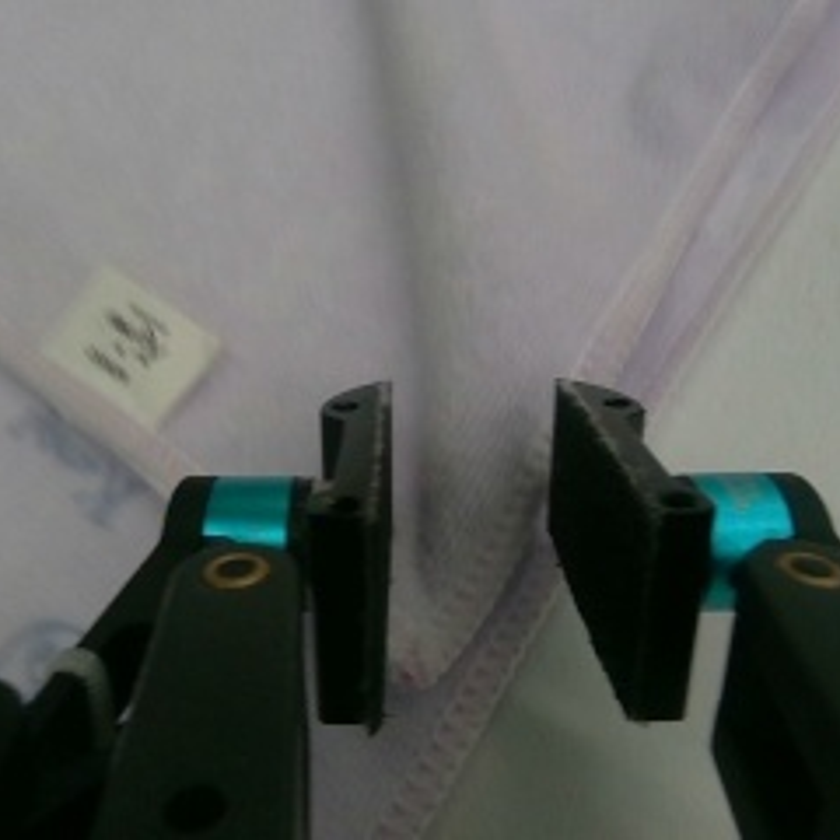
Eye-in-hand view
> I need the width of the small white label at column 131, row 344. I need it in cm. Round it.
~2 centimetres
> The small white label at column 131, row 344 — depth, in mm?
~139 millimetres
